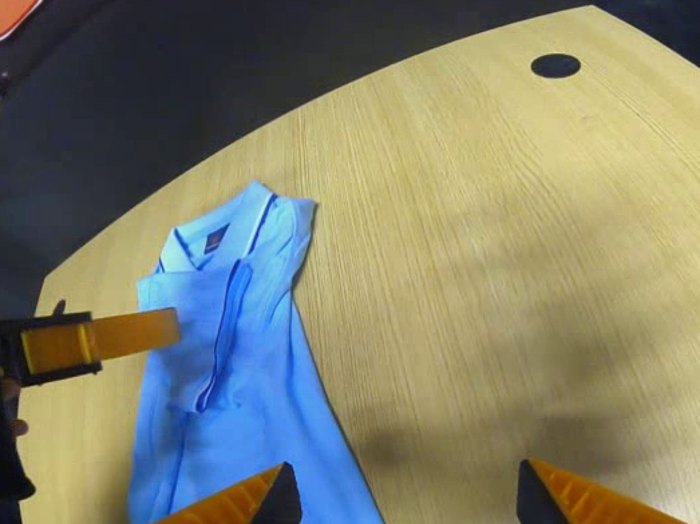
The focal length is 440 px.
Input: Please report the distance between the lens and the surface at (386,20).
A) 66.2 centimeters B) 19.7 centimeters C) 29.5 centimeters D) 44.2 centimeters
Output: D)
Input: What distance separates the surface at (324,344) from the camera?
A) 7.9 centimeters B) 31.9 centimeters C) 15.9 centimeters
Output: B)
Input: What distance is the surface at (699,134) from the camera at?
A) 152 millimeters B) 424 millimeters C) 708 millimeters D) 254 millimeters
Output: D)
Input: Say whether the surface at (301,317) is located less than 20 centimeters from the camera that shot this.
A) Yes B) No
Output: B)
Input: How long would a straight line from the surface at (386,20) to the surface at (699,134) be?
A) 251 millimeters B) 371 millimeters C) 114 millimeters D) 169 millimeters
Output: B)
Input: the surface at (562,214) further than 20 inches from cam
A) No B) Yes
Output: A)
